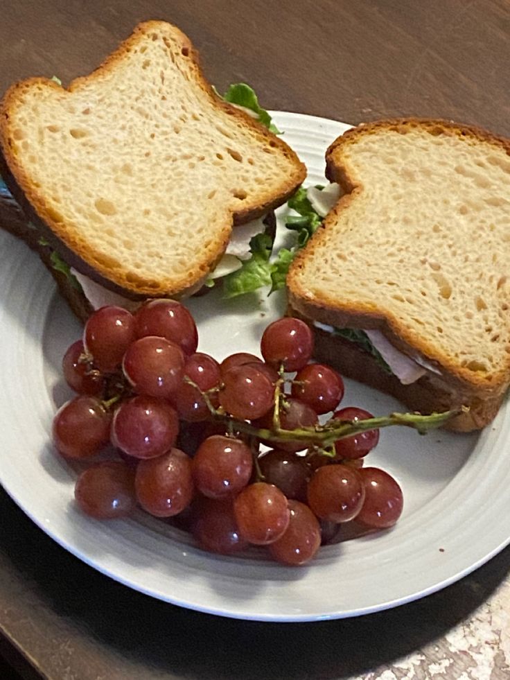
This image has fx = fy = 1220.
The distance from the camera to the bunch of red grape at (216, 436) comes out to 436 mm.
From one end to the other, the grape stem at (332, 424) is roughly 89 mm.
The maximum extent of the bunch of red grape at (216, 436) is roughly 132 mm.
The width across the bunch of red grape at (216, 436) works out to 83 mm.
To grasp the red grape at (165, 484), the gripper must open about 22 mm.
The red grape at (165, 484) has a depth from the camera of 431 mm.
